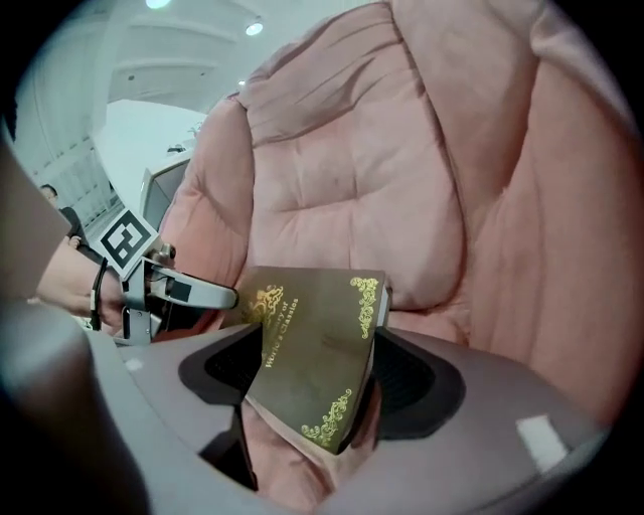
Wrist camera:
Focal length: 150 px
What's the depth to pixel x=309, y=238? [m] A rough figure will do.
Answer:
0.24
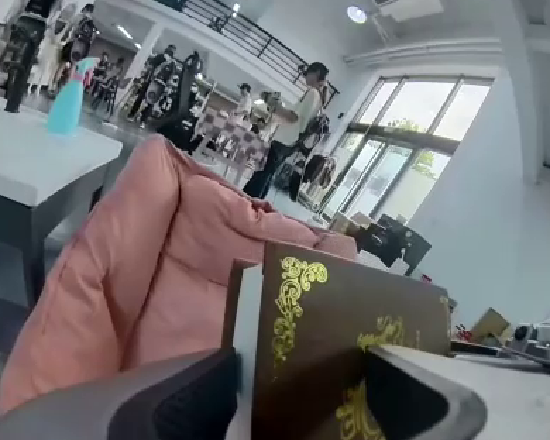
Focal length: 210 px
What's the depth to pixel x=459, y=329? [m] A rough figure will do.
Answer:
1.58
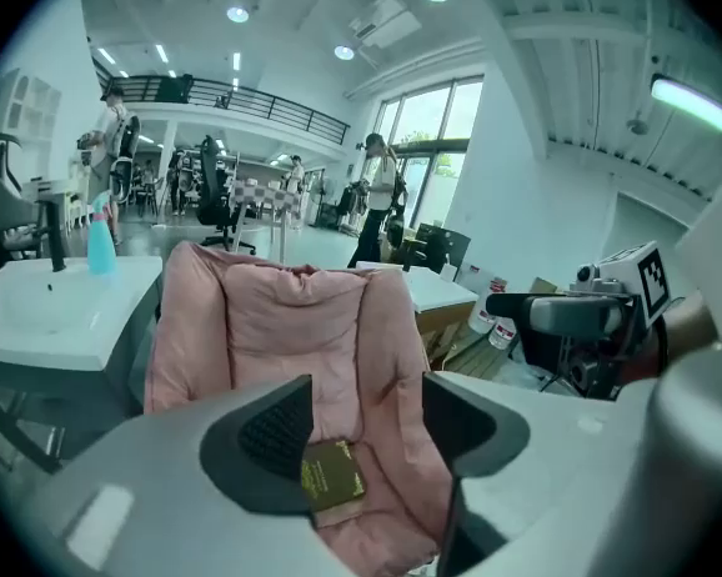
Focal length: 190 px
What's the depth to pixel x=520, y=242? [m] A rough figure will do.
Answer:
2.18
